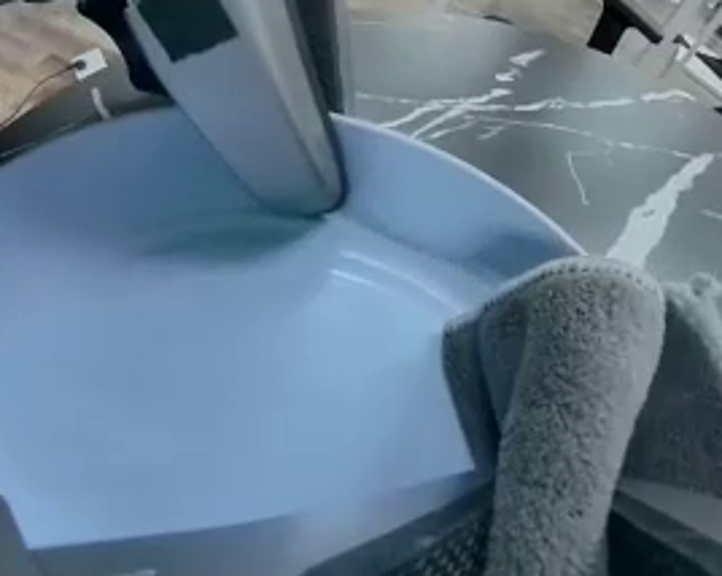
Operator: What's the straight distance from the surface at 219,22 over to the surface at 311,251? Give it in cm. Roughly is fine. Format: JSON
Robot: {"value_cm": 7}
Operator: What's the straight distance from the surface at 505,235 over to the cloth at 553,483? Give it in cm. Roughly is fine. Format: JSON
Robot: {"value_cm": 8}
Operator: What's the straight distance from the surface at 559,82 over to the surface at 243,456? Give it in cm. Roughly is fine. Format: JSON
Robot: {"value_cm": 25}
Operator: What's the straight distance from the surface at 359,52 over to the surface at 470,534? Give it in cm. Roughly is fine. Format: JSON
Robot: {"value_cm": 22}
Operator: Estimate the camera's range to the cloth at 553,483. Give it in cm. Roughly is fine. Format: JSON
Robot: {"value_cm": 7}
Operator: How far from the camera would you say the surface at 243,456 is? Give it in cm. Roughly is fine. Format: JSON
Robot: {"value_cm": 12}
